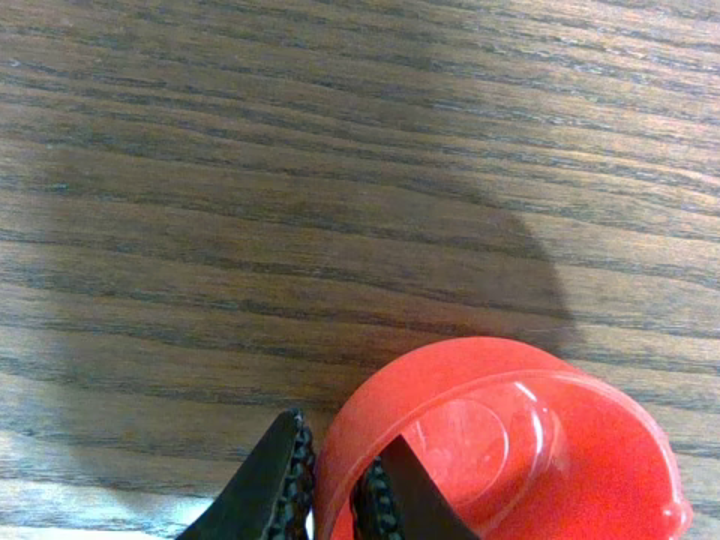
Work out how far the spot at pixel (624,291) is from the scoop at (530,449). 0.044 metres.
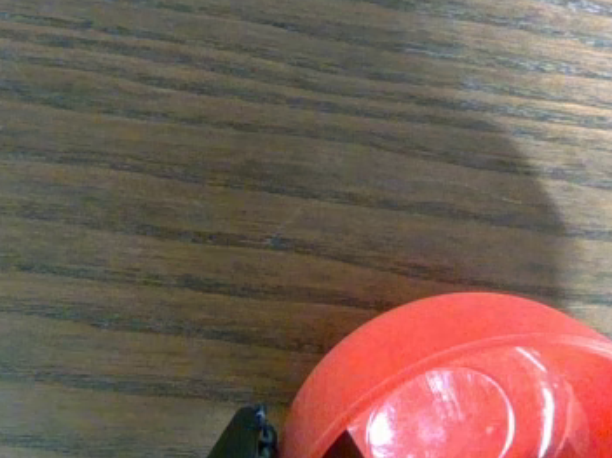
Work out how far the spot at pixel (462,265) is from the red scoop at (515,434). 0.035 metres.
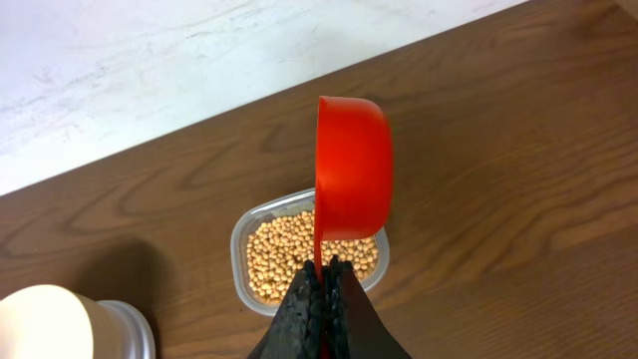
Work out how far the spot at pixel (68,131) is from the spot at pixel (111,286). 0.236 metres.
